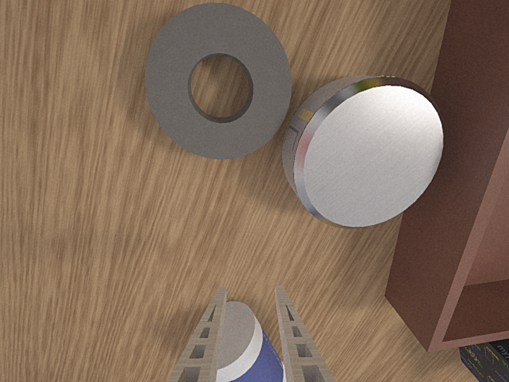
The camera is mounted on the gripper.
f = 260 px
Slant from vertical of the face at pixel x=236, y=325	0 deg
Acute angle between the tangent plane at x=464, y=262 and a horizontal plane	1 deg
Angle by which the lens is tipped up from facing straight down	26 deg
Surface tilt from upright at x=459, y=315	0 deg
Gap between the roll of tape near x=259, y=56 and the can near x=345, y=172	0.3in
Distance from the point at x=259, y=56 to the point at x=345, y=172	2.8in
